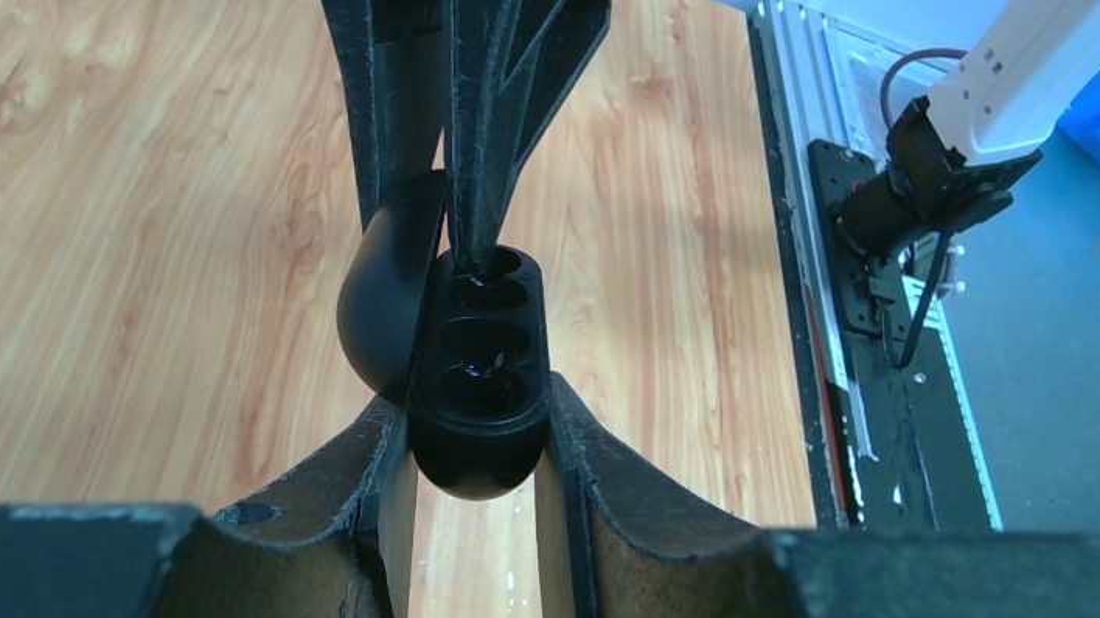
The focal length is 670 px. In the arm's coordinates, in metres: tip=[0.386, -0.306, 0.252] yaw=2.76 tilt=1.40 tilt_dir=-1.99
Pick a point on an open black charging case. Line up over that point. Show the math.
Open black charging case: pixel (483, 376)
Where the gripper would land: (479, 383)
Error right in the picture ≈ -0.005 m
Error up in the picture ≈ -0.009 m
Picture right, in the arm's axes = (cos(yaw), sin(yaw)) = (cos(2.76), sin(2.76)) = (-0.928, 0.372)
Picture up, in the arm's axes = (-sin(yaw), cos(yaw)) = (-0.372, -0.928)
Move = error right × picture right + error up × picture up = -0.005 × (-0.928, 0.372) + (-0.009) × (-0.372, -0.928) = (0.008, 0.006) m
Goal = tip + move = (0.386, -0.306) + (0.008, 0.006) = (0.394, -0.300) m
Distance to move = √(0.008² + 0.006²) = 0.010 m
Lined up before moving (within 0.02 m)? 0.010 < 0.02, so yes
